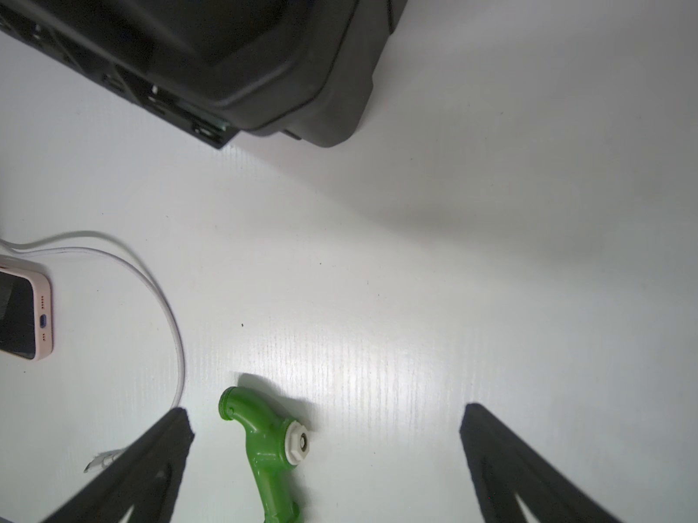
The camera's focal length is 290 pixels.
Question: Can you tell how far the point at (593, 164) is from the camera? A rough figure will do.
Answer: 0.16 m

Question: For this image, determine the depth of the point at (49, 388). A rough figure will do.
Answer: 0.25 m

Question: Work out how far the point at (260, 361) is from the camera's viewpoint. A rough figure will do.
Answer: 0.21 m

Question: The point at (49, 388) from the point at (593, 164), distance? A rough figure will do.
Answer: 0.45 m

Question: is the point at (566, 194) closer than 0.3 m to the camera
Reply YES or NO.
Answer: YES

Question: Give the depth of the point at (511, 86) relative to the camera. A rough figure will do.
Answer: 0.16 m

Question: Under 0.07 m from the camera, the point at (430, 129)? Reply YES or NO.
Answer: NO

